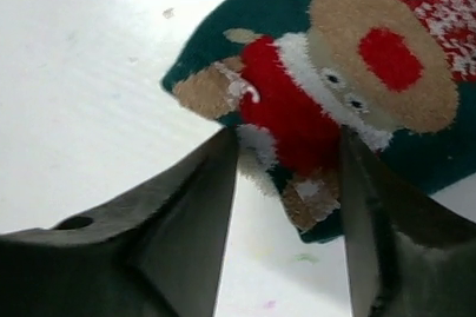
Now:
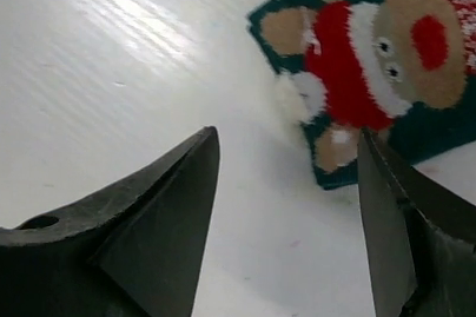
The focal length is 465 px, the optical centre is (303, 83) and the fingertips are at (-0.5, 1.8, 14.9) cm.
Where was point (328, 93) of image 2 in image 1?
[279, 143]
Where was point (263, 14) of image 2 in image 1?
[172, 84]
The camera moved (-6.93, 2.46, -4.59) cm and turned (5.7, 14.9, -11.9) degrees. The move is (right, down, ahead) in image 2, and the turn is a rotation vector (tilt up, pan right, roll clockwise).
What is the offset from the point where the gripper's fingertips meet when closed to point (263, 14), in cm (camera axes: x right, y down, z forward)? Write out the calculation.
Match in image 1: (172, 84)
Lens distortion: small
Corrected for the turn = (172, 84) rotated by (-5.7, -14.9, 11.9) degrees = (26, 89)
Shift in x = 26 − 263 = -237 px
Pixels from centre = 26 − 303 = -277 px
Depth = (focal length × move right − pixels from centre × move ahead) ÷ shift = (465 × (-6.93) − (-277) × (-4.59)) ÷ (-237) = (-3222.45 − 1271.43) ÷ (-237) = -4493.88 ÷ (-237) = 19.0 cm
Right of the camera = (x − centre x) × depth ÷ focal length = (263 − 303) × 19.0 ÷ 465 = -1.6 cm
Down from the camera = (y − centre y) × depth ÷ focal length = (14 − 83) × 19.0 ÷ 465 = -2.8 cm
From the fingertips = (right, down, depth) − fingertips = (-1.6, -2.8, 19.0) − (-0.5, 1.8, 14.9) = (-1.1, -4.6, 4.1) cm
Would closing now pinch that exact spot? no
